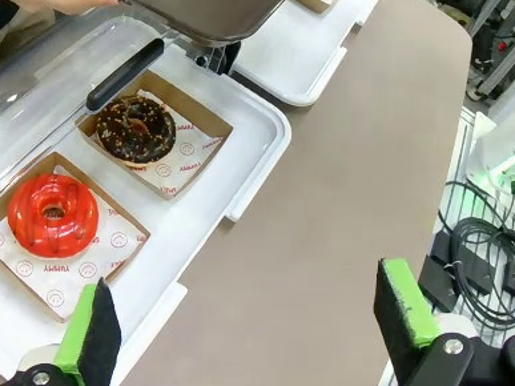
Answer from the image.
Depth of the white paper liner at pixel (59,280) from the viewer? approx. 45.9 centimeters
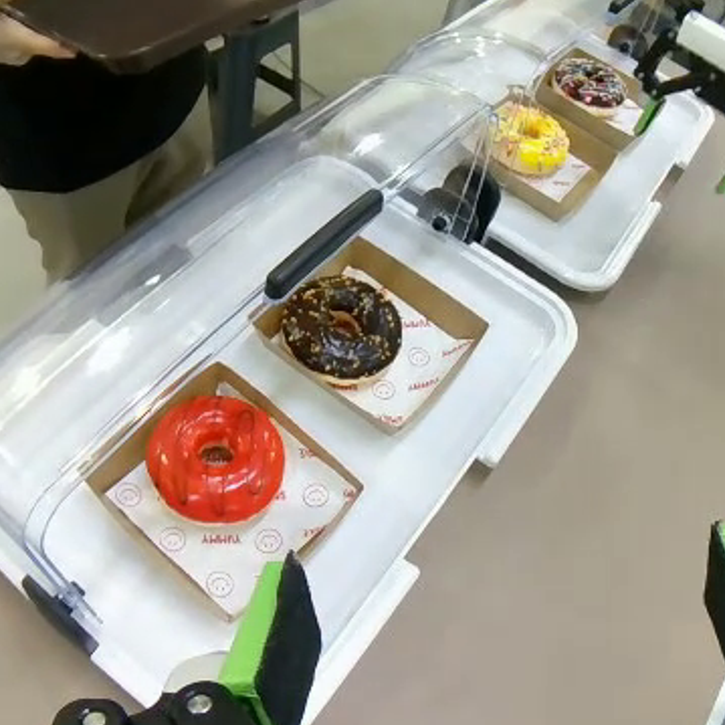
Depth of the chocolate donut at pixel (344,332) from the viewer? approx. 58.7 centimeters
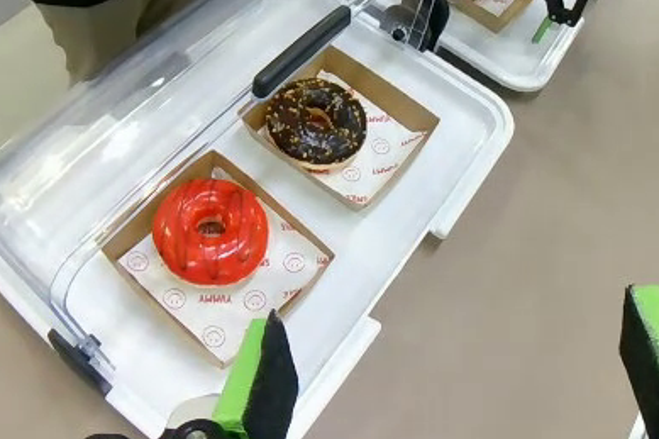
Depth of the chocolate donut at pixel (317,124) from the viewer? approx. 58.9 centimeters
